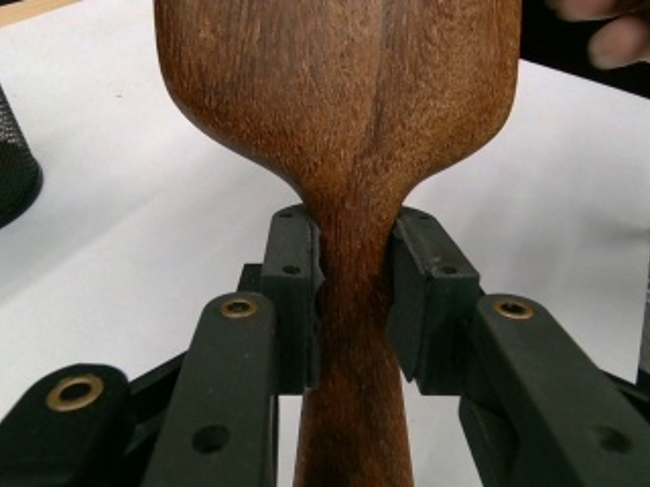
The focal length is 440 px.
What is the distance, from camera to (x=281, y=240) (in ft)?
0.290

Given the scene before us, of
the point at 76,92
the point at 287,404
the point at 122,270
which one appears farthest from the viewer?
the point at 76,92

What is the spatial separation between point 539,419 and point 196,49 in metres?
0.081

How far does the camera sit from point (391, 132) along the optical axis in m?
0.086

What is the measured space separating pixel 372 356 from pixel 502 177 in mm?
244

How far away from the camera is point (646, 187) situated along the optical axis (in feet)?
1.015

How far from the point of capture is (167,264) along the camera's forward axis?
0.218 metres

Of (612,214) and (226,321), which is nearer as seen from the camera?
(226,321)

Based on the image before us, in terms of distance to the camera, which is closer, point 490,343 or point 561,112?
point 490,343

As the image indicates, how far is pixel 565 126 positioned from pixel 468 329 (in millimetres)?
342

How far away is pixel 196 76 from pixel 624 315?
0.798ft

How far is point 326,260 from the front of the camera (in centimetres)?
9.3

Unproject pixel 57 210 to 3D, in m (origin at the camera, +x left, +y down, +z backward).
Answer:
(0.143, -0.018, -0.234)

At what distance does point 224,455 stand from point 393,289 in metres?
0.057

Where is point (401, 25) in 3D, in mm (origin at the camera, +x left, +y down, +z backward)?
(-14, -41, -83)

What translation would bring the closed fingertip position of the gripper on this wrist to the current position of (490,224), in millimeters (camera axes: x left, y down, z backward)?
(-91, -14, -154)

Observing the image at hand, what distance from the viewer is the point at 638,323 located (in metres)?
0.227

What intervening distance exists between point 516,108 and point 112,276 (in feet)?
1.073

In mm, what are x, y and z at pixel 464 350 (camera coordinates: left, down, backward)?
(-25, 19, -78)

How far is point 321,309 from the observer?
0.307 feet

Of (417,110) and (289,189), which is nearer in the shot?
(417,110)

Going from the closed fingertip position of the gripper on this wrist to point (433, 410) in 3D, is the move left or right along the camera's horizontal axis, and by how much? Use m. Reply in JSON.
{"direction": "right", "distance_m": 0.036}

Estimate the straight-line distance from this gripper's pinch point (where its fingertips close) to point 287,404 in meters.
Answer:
0.095

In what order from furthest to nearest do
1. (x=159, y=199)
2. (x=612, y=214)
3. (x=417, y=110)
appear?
(x=612, y=214)
(x=159, y=199)
(x=417, y=110)

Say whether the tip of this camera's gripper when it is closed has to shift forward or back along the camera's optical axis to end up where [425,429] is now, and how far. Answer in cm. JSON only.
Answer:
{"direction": "forward", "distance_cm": 6.7}

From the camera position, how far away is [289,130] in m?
0.084

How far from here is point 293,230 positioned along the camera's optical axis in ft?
0.303
